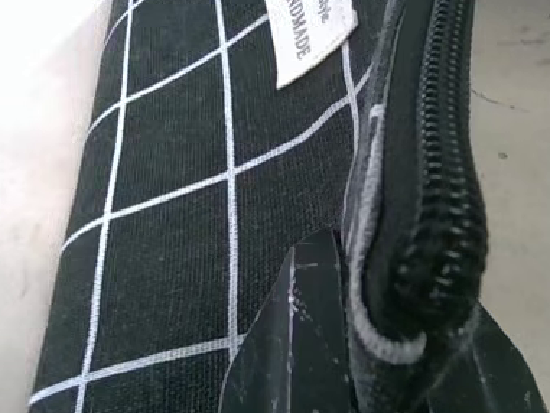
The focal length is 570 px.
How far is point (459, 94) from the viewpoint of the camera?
0.226 feet

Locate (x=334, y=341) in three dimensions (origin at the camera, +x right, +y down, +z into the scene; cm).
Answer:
(0.7, 1.6, 6.5)

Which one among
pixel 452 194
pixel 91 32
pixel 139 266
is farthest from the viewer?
pixel 91 32

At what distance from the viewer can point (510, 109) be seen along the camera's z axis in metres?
0.153

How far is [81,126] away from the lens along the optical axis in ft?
0.595

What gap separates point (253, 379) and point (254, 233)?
5.6 cm

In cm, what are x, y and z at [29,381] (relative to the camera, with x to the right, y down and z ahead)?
(-5.5, 4.0, 13.0)

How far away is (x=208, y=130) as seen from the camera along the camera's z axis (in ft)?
0.467

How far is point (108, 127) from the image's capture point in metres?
0.166

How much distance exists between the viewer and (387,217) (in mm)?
60

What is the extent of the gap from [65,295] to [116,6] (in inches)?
4.62

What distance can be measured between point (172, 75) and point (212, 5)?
0.025 meters

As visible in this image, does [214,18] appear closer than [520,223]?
No

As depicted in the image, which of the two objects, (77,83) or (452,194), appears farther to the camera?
(77,83)

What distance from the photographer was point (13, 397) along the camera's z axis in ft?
0.421

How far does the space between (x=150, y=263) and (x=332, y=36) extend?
64 millimetres

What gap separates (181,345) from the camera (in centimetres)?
11.2

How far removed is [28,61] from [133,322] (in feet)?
0.420

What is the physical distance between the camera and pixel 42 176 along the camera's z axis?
0.170m

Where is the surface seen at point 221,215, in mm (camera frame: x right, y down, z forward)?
(-11, 2, 125)

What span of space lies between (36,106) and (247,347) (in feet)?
0.499

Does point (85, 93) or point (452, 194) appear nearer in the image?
point (452, 194)

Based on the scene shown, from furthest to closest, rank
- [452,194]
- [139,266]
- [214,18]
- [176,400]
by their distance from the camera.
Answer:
1. [214,18]
2. [139,266]
3. [176,400]
4. [452,194]
